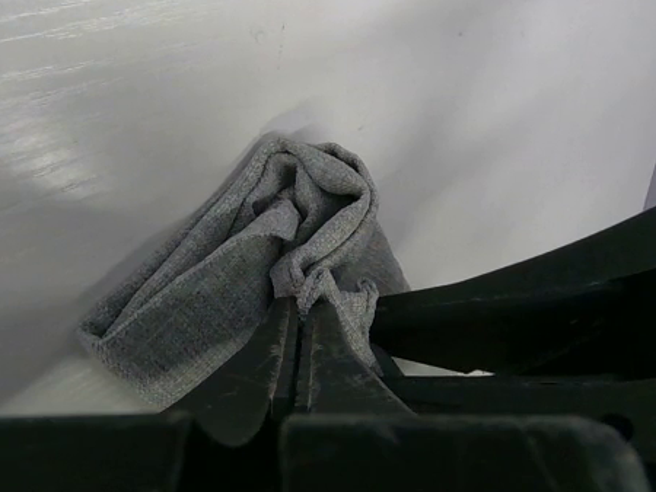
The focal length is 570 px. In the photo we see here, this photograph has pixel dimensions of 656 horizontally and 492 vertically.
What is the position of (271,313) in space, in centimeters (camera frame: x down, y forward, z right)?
(1.5, 13.0, -1.3)

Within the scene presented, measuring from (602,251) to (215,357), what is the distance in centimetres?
10.8

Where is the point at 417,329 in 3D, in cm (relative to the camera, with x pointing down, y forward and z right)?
(2.5, 17.1, 2.7)

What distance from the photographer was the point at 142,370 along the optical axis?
0.471 feet

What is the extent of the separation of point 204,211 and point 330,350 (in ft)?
0.217

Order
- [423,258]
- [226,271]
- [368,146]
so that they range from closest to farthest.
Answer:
[226,271], [368,146], [423,258]

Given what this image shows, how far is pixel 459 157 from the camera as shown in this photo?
10.29 inches

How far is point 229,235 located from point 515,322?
85 millimetres

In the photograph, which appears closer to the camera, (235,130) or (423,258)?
(235,130)

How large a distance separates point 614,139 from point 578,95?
13.5cm

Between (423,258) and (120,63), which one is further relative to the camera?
(423,258)

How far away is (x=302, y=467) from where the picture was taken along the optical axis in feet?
0.105

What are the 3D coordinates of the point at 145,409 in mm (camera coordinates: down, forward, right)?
(46, 160, -51)

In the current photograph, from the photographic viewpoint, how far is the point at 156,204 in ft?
0.463

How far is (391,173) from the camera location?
221 millimetres

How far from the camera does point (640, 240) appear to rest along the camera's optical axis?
0.482ft

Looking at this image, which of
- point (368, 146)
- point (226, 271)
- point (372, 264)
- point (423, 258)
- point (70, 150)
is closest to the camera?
point (70, 150)

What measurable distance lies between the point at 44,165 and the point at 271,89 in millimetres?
66

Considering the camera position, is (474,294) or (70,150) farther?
(474,294)

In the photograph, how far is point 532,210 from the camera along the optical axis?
368mm

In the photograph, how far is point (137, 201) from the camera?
0.136 metres

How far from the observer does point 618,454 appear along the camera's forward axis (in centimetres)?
3.3

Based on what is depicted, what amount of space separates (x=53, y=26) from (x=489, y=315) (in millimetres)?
128
